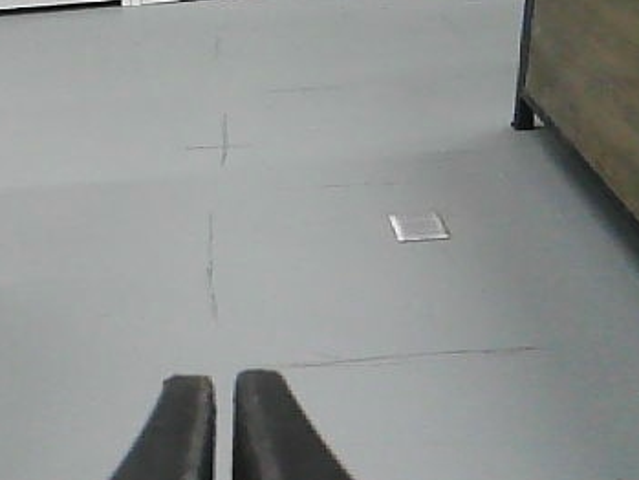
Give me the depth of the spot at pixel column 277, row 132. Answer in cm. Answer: About 260.6 cm.
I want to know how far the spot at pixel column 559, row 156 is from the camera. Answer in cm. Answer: About 239.0 cm.
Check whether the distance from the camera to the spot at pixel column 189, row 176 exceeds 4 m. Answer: Nope.
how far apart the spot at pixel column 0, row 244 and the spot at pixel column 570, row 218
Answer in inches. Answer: About 51.3 in.
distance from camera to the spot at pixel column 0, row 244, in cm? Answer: About 207.8 cm.
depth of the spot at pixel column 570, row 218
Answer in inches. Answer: About 82.9 in.
